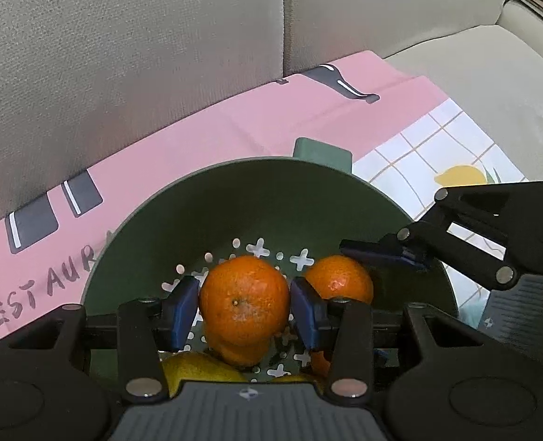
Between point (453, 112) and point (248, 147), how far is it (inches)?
Roughly 9 in in a straight line.
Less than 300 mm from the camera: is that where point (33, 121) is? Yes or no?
yes
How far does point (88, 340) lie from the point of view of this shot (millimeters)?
89 mm or so.
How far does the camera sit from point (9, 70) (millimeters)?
169 mm or so.
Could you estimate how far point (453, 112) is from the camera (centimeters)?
Around 31 cm.
